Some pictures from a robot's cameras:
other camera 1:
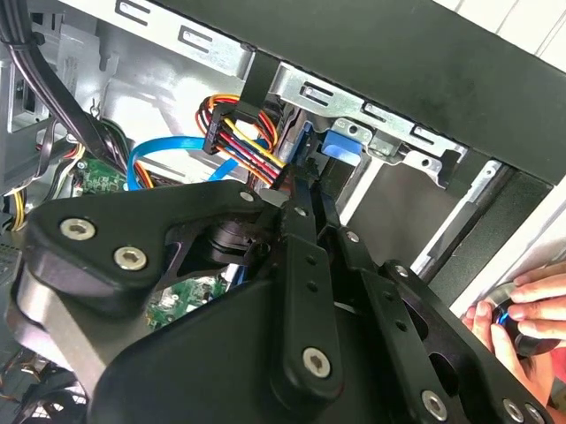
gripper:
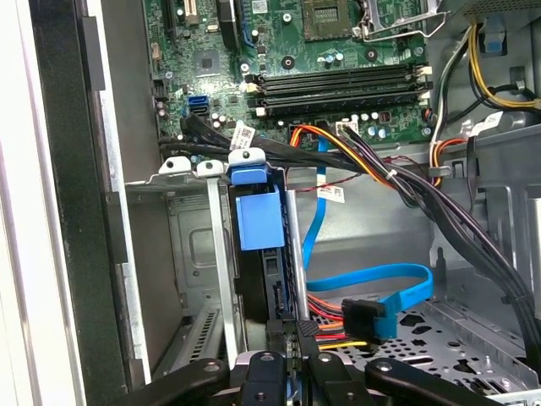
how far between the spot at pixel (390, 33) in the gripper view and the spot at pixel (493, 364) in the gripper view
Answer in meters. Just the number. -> 0.270
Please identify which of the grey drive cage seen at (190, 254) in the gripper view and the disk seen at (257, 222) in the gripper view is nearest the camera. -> disk
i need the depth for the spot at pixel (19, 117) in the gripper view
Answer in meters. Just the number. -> 0.310
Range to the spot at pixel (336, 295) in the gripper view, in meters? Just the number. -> 0.327
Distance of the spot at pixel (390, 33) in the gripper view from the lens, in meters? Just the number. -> 0.298
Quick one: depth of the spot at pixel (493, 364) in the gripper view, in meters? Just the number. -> 0.201
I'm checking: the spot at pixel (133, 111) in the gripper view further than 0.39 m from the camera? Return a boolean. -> false
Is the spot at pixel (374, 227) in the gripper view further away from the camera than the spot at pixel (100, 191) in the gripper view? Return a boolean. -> true
